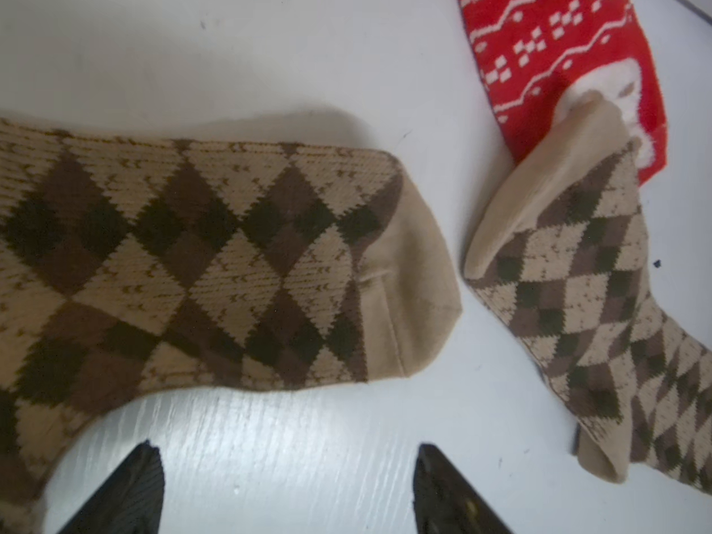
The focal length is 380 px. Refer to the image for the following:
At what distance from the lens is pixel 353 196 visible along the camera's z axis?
119 mm

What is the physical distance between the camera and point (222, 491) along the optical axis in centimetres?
12.4

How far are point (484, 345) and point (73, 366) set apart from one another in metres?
0.16

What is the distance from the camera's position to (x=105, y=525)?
2.49 inches

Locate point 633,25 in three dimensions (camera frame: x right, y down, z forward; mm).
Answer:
(108, -91, 169)

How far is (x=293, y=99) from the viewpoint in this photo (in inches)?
4.56

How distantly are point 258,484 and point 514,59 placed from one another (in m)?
0.17

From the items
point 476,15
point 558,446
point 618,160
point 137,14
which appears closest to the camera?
point 137,14

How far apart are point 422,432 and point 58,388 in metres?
0.14

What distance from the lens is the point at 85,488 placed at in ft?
0.33

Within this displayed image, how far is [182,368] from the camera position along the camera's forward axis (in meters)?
0.08

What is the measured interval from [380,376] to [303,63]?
0.10 meters

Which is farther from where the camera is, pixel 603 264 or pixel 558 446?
pixel 558 446

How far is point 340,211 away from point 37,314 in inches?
3.33

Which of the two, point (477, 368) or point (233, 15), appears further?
point (477, 368)

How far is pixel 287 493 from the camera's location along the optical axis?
0.14 metres

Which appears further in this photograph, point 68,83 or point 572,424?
point 572,424

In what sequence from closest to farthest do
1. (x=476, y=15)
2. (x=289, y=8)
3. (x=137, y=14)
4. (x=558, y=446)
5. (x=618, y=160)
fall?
(x=137, y=14), (x=289, y=8), (x=476, y=15), (x=618, y=160), (x=558, y=446)

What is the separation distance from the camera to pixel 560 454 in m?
0.22

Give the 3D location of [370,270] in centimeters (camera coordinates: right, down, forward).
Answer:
(0.4, 0.1, 13.6)

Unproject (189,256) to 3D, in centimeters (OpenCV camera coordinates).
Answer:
(-4.8, -0.3, 10.2)

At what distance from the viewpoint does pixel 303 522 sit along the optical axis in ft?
0.47

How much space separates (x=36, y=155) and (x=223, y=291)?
5.7 centimetres
